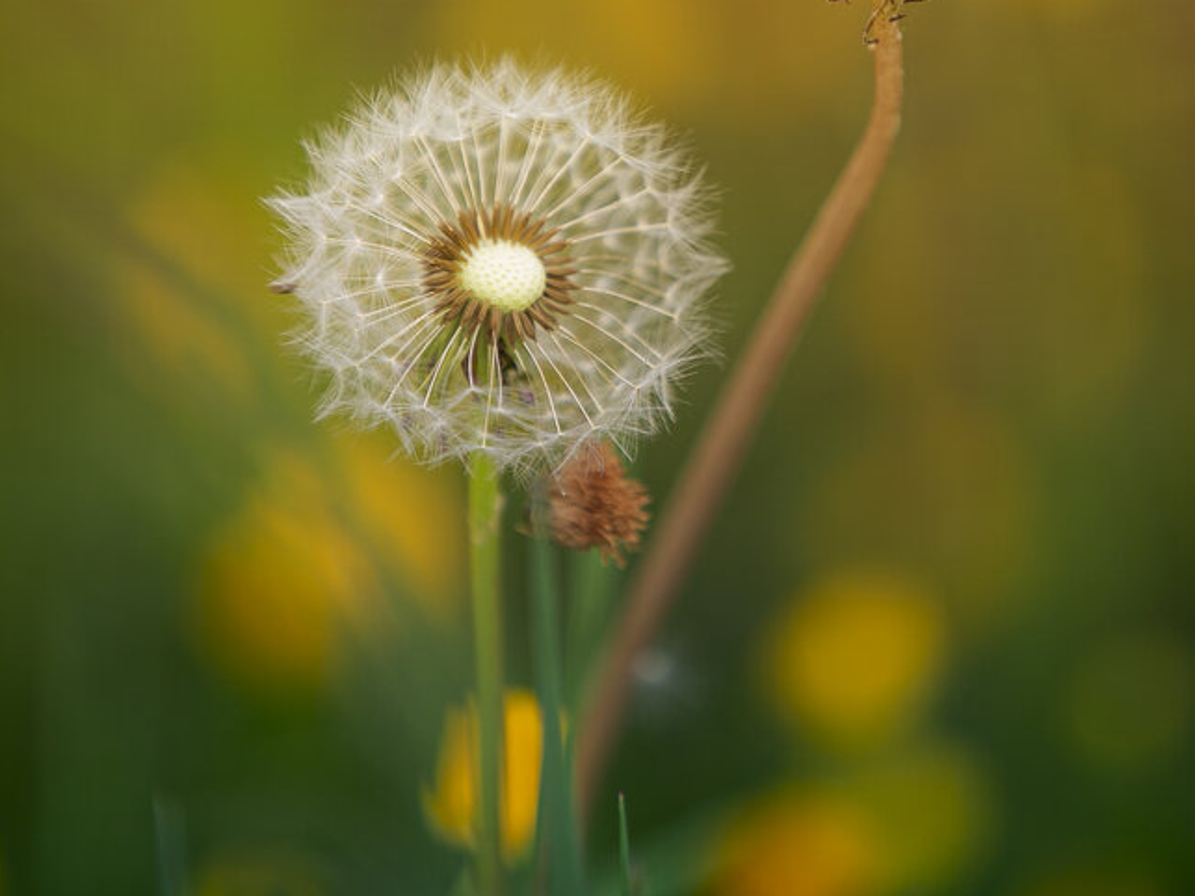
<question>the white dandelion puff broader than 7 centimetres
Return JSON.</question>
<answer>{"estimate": false}</answer>
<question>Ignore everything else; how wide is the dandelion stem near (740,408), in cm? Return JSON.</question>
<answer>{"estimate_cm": 0.4}</answer>
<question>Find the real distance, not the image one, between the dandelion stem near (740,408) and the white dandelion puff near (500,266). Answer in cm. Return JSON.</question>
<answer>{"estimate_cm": 3.0}</answer>
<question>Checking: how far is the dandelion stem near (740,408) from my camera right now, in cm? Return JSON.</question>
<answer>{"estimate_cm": 20.2}</answer>
